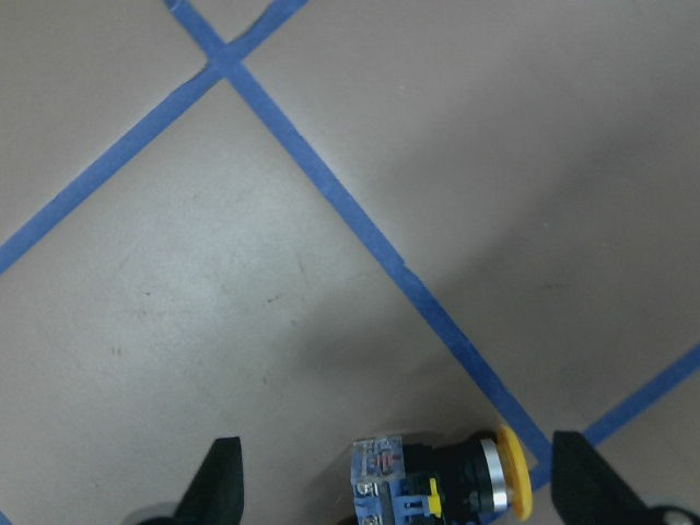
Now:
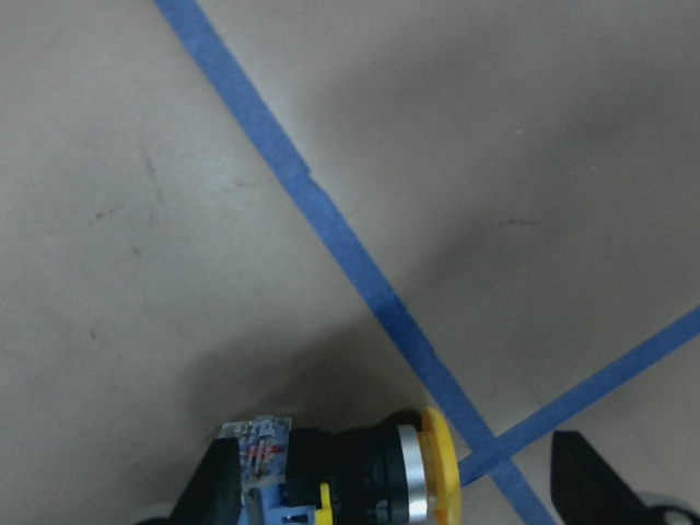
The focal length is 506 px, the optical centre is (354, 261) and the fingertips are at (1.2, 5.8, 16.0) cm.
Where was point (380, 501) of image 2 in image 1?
[472, 492]
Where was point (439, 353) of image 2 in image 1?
[506, 385]
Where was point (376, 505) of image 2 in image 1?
[470, 495]
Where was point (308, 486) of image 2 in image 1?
[421, 480]
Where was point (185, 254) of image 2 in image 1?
[325, 322]
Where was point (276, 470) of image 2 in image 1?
[397, 470]
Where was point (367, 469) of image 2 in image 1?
[461, 469]
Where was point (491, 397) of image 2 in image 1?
[549, 418]
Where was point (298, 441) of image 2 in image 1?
[409, 453]
